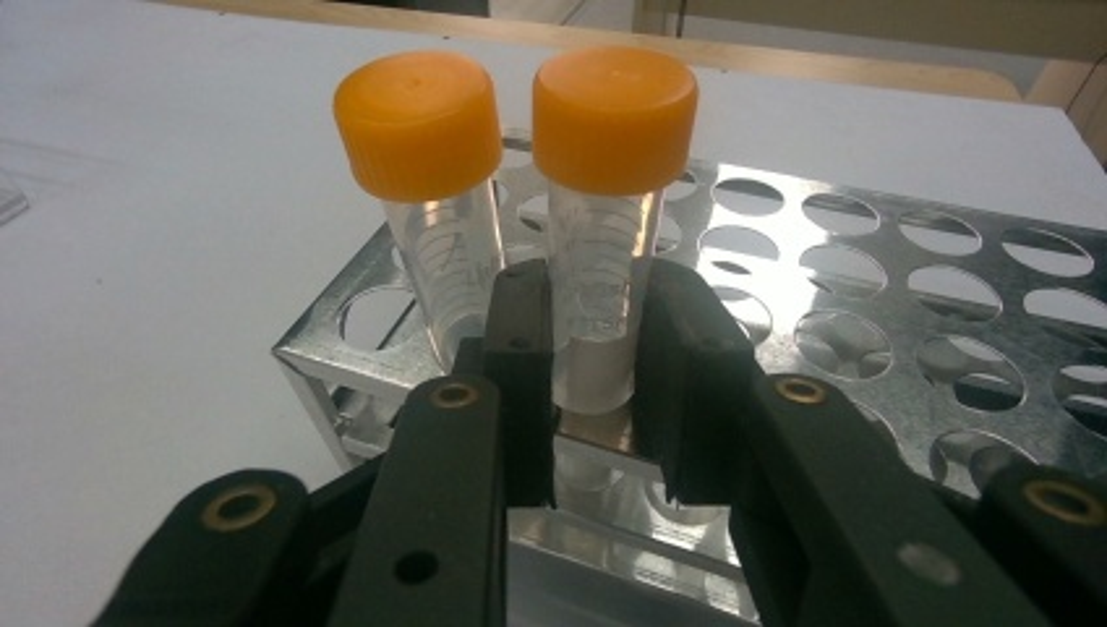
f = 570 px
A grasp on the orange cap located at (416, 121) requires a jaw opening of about 1.9 cm.
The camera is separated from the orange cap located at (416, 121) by 6.7 cm.
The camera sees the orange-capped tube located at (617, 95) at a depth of 5.9 cm.
